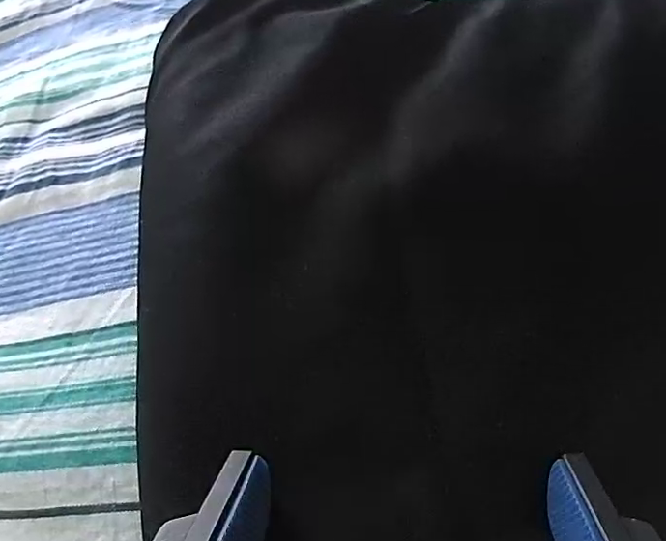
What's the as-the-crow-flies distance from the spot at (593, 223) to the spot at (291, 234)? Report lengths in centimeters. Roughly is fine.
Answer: 9
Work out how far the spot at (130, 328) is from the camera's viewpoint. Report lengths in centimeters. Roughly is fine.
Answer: 19
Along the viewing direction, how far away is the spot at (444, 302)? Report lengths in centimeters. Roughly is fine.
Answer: 15
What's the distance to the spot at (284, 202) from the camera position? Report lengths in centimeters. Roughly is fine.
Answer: 17
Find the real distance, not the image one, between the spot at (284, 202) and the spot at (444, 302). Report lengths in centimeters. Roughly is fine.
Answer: 5
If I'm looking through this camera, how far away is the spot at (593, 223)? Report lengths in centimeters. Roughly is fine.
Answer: 16
